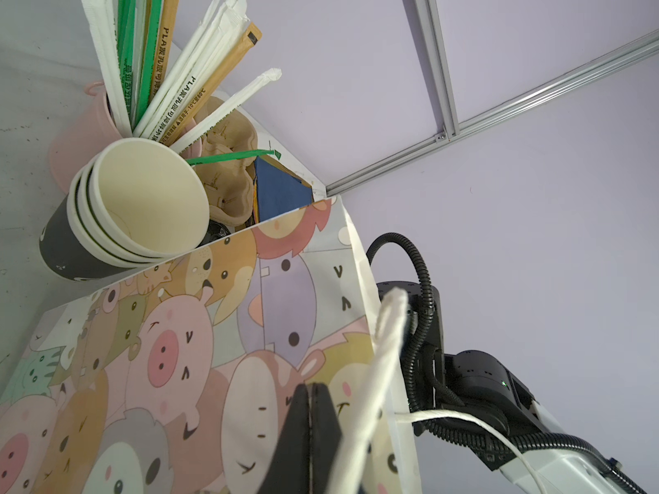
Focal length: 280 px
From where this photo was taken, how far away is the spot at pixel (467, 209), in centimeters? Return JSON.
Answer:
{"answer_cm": 74.3}
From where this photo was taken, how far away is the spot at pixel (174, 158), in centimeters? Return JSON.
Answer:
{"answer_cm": 22.4}
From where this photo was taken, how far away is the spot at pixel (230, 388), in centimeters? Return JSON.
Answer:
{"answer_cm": 11.6}
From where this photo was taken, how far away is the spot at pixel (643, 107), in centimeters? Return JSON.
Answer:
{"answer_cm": 62.0}
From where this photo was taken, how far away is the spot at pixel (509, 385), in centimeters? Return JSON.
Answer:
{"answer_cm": 26.9}
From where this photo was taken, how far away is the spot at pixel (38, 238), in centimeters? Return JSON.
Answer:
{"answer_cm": 24.0}
